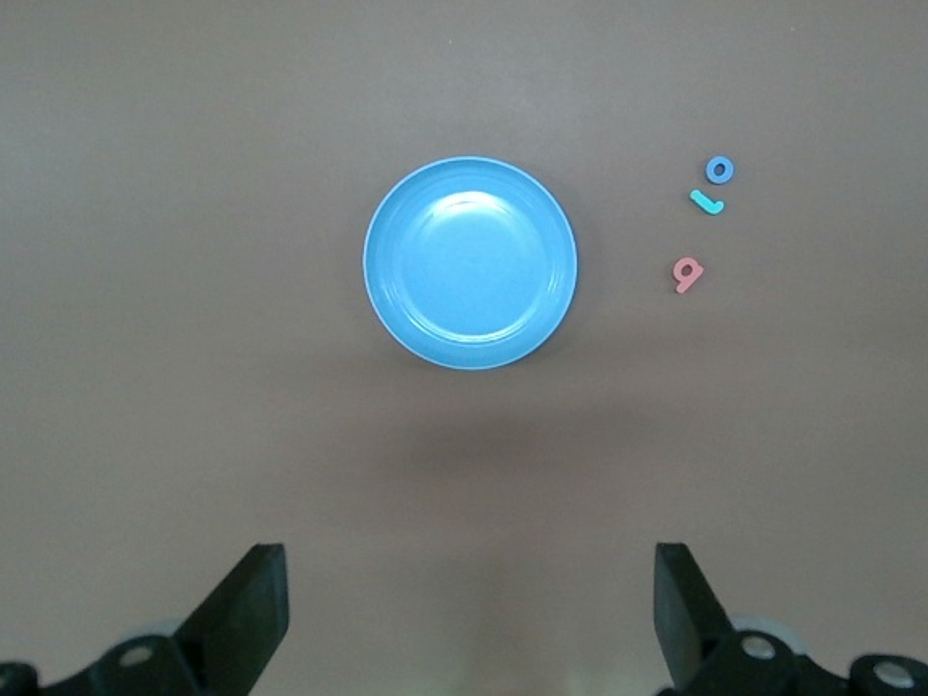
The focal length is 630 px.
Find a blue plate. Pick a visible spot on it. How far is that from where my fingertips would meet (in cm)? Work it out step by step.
Where the fingertips would meet: at (473, 557), depth: about 16.4 cm
Blue plate: at (472, 263), depth: about 59.8 cm
Forward = object depth - fingertip depth = 59.8 - 16.4 = 43.4 cm
Right of the fingertips: about -2.8 cm
Down from the fingertips: about -11.7 cm
Distance = sqrt(forward^2 + right^2 + down^2) = sqrt(43.4^2 + (-2.8)^2 + (-11.7)^2) = 45.0 cm
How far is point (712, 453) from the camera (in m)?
0.64
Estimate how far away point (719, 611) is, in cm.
11.7
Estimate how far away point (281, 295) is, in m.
0.61
